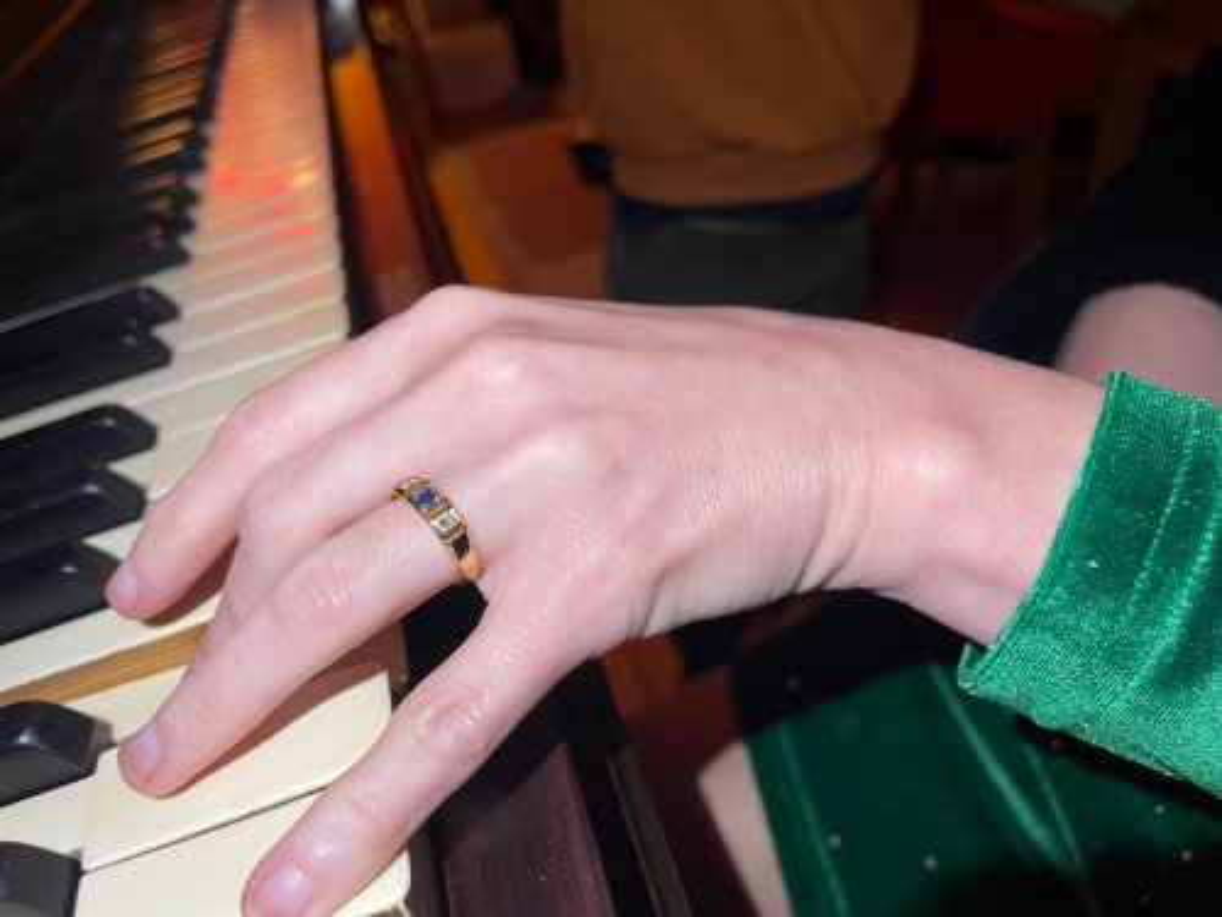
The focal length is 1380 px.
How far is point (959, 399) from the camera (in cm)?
23.0
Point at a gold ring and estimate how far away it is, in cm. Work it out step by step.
Position in the image: (441, 522)
Edge pixels: (409, 478), (477, 575)
Apparent size = √((477 - 409)² + (575 - 478)²) = 118 px
True size ≈ 1.8 cm
Distance = focal length × true size / apparent size = 1380 × 1.8 / 118 = 21.1 cm
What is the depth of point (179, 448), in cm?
28.0
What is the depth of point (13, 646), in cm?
24.0
